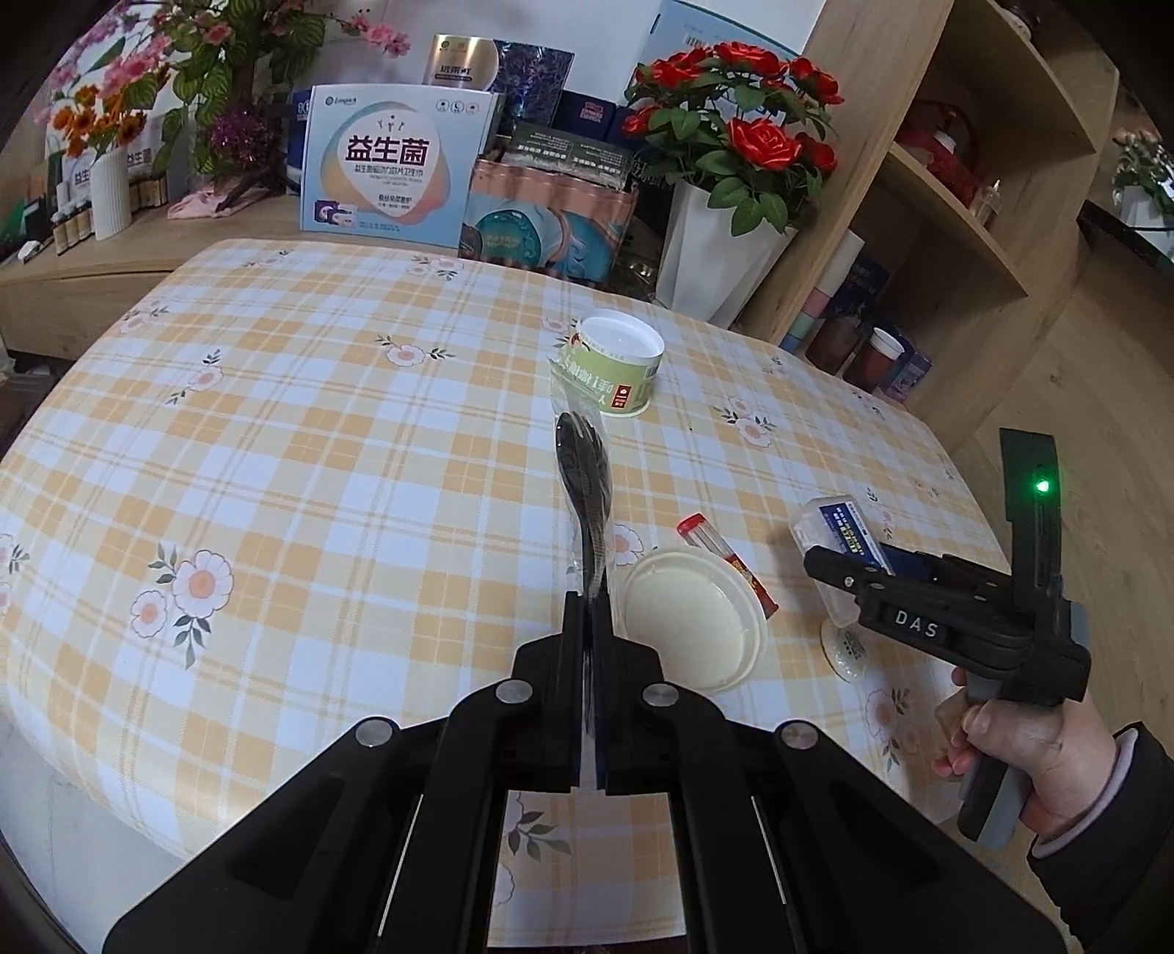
Which half of the photo should I crop off to keep the part of the box seen at (393, 153), left or right?
right
If this photo were mirrored side-to-side, on which side of centre would the box seen at (393, 153) be: left or right?
right
